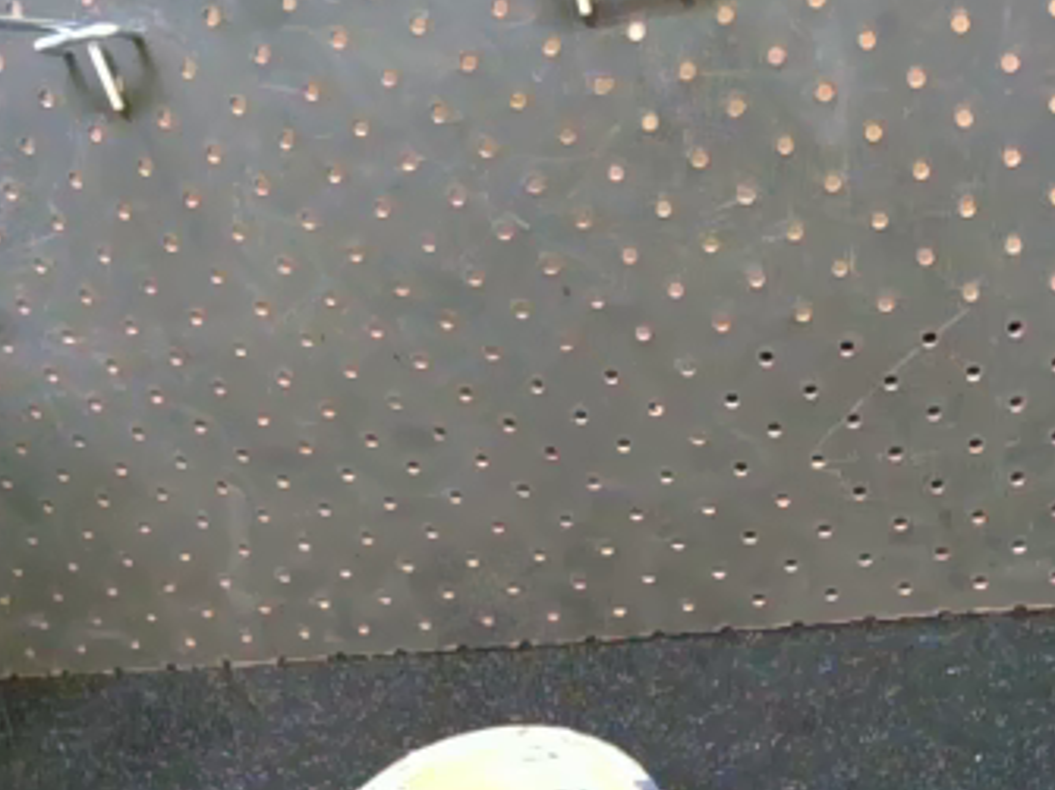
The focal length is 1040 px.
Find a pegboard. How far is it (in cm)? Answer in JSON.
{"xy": [927, 278], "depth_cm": 31.3}
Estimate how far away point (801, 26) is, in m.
0.286
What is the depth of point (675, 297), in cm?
32.7
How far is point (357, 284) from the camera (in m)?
0.341
